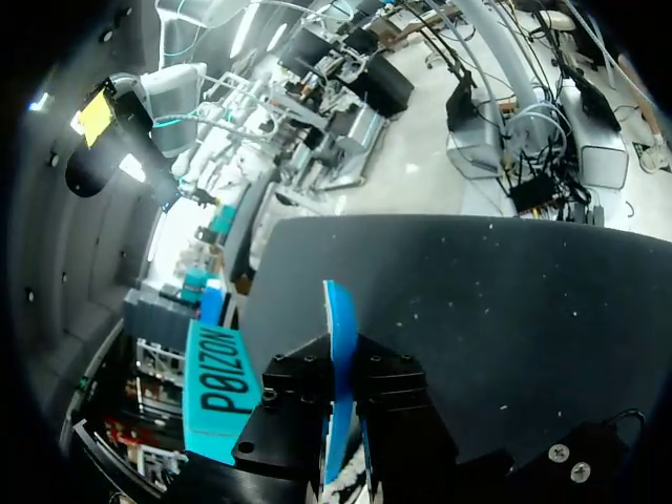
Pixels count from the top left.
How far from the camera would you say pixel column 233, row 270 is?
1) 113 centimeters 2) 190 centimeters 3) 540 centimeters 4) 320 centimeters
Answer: 1
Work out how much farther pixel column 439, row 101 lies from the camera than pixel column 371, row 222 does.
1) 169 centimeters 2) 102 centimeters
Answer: 2
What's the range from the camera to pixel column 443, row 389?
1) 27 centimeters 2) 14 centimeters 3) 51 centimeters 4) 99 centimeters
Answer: 2
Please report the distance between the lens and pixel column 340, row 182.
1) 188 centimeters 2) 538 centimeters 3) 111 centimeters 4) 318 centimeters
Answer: 1
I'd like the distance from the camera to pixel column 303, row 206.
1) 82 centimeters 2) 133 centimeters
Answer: 2
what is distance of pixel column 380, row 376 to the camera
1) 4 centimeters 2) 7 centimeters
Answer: 2
